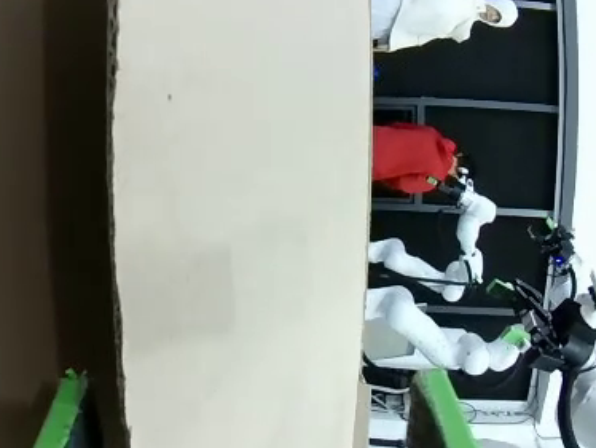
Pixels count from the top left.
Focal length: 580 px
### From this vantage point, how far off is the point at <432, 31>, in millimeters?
2789

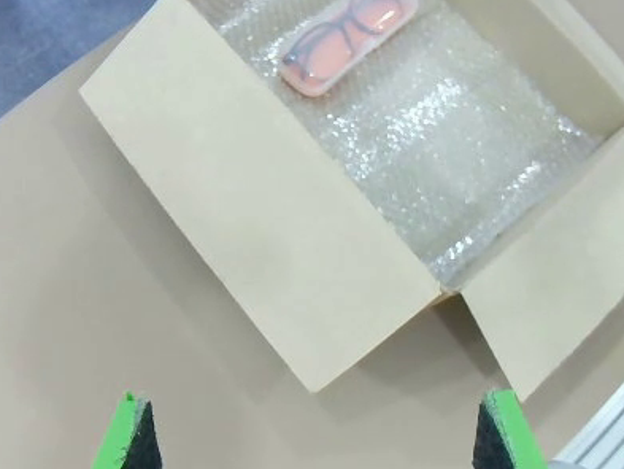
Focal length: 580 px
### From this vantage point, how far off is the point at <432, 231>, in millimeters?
508

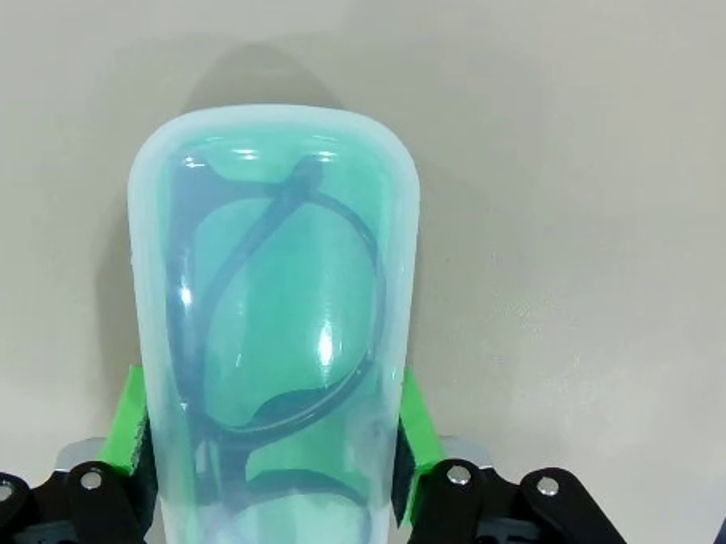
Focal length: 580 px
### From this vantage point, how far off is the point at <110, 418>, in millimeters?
150

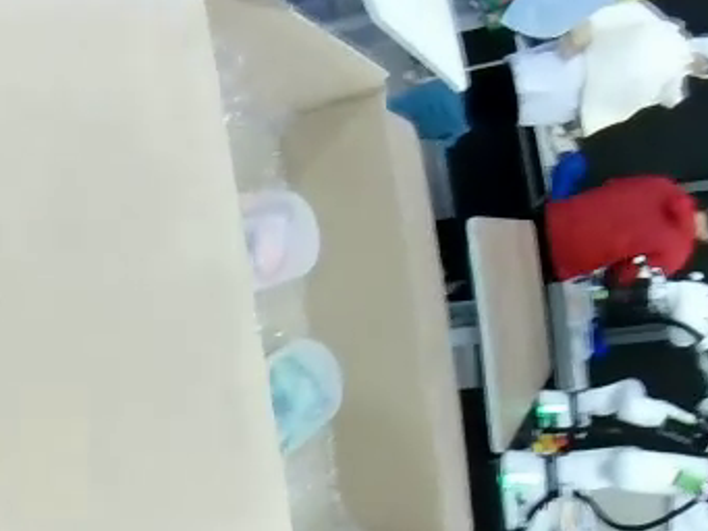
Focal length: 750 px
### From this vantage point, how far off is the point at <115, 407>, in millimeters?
257

